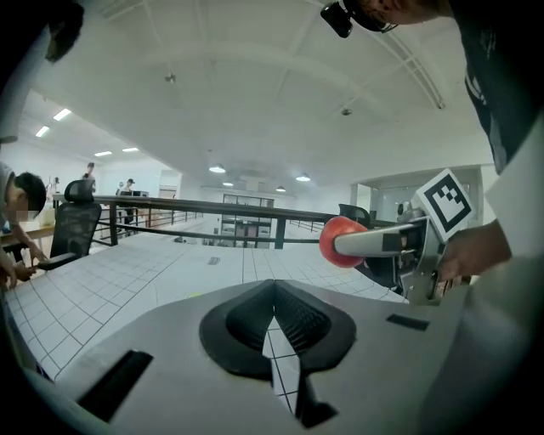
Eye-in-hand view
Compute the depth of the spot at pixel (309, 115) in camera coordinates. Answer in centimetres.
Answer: about 275.2 centimetres
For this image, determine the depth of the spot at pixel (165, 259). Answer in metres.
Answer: about 0.446 metres
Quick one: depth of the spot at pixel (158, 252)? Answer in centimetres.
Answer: about 48.9 centimetres
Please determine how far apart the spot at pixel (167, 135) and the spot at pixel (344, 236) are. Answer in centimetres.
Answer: about 445.6 centimetres
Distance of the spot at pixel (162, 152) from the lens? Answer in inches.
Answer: about 105.6 inches
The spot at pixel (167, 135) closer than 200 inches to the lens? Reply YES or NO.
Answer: YES
